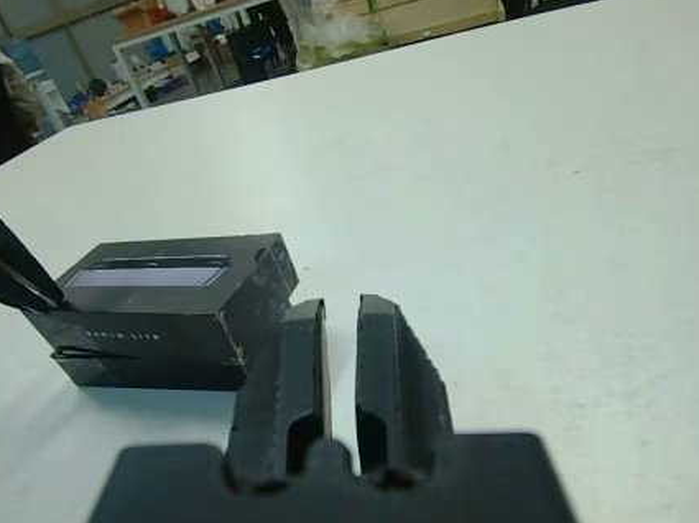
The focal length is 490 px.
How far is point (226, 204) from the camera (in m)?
0.372
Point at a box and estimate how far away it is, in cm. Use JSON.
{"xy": [170, 311], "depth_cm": 18.6}
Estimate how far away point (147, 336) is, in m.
0.198
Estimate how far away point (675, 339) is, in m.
0.163
